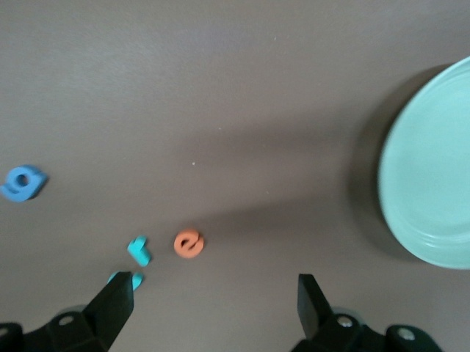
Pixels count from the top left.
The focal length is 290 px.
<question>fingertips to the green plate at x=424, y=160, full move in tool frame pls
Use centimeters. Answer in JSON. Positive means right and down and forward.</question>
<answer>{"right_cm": 19, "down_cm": -6, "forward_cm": 10}</answer>
